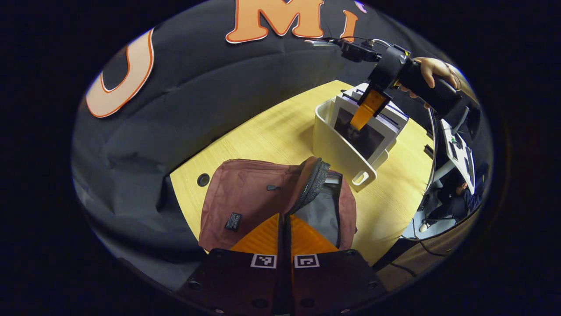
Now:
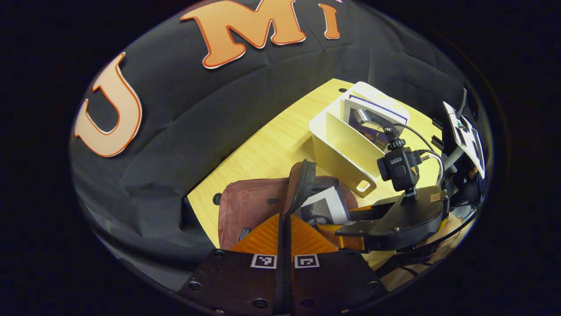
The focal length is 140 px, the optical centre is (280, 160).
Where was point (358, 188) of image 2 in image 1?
[354, 181]
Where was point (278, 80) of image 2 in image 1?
[287, 68]
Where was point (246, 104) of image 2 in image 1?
[252, 85]
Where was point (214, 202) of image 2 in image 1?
[199, 183]
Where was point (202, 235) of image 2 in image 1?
[180, 220]
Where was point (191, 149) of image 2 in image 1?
[186, 121]
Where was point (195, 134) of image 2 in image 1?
[194, 105]
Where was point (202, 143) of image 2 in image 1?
[199, 116]
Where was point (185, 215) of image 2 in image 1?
[164, 195]
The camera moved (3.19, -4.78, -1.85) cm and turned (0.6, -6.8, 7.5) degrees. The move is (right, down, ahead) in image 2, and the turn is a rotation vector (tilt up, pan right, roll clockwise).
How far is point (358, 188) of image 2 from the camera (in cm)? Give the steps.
In image 1: (354, 181)
Lens distortion: too large to triangulate
Estimated depth: about 34.6 cm
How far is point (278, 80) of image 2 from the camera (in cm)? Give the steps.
In image 1: (287, 68)
Lens distortion: too large to triangulate
Estimated depth: about 40.7 cm
